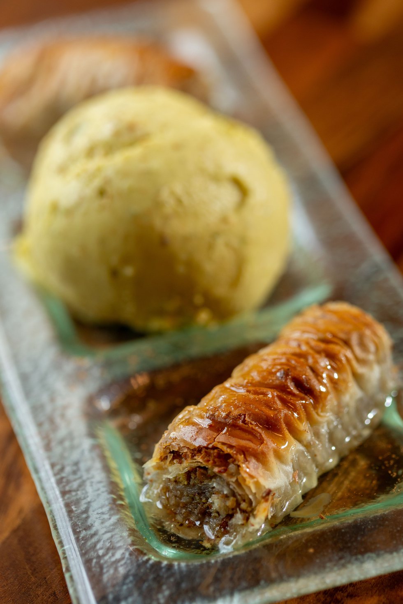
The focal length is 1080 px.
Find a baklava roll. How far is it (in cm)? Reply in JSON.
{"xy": [272, 427], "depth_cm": 18.8}
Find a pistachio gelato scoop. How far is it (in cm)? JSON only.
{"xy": [153, 212], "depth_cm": 23.0}
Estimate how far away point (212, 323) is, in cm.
24.2
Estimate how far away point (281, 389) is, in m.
0.194
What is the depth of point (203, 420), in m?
0.189
